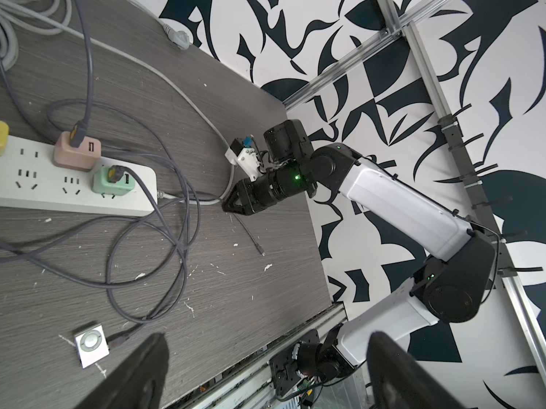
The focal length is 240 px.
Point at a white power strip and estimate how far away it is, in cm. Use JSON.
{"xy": [17, 179], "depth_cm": 27.7}
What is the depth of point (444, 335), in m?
0.67
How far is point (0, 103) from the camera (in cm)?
30.5
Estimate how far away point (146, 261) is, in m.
0.39
